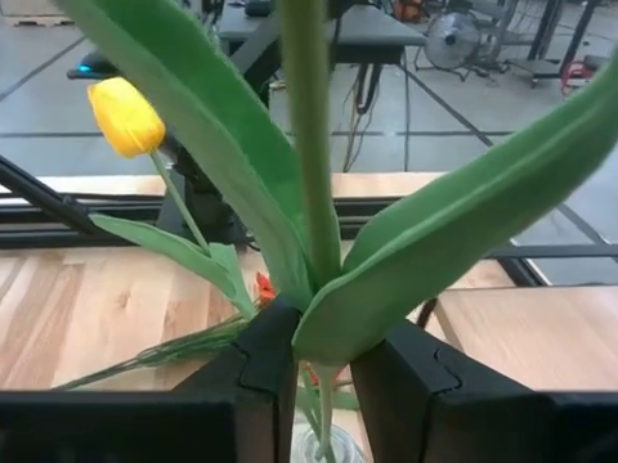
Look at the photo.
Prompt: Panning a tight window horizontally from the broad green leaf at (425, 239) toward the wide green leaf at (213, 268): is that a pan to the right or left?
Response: left

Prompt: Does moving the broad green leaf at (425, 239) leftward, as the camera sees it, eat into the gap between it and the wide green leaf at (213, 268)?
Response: yes

